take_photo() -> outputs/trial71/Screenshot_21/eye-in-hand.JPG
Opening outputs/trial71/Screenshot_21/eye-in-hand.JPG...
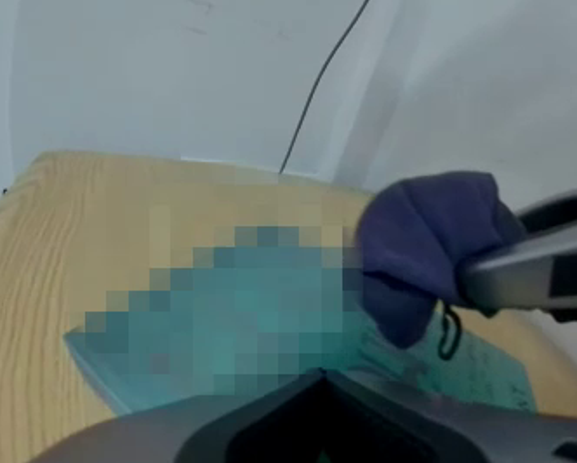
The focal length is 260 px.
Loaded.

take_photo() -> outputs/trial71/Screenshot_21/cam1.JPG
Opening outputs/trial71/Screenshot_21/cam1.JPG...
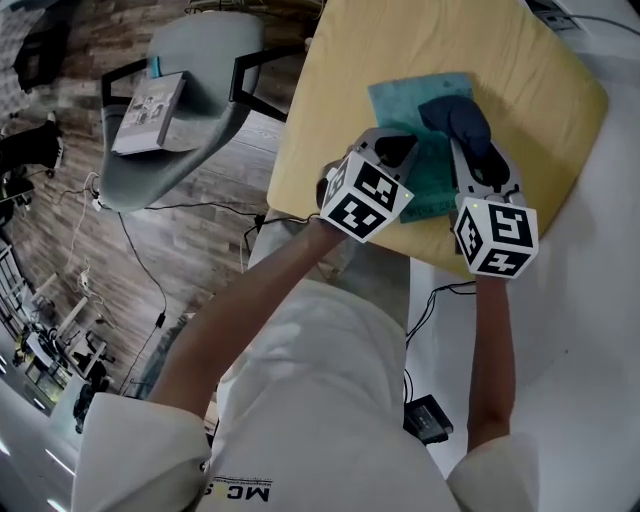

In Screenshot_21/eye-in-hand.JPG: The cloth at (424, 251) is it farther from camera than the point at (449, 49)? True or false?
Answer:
False.
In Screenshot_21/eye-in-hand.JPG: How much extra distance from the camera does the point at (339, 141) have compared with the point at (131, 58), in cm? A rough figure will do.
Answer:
19 centimetres.
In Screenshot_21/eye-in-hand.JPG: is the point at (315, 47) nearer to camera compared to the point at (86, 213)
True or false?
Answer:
False.
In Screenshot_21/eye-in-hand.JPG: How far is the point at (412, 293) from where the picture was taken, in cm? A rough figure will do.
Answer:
11 centimetres.
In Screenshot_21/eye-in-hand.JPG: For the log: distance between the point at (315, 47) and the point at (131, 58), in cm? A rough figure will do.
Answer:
35 centimetres.
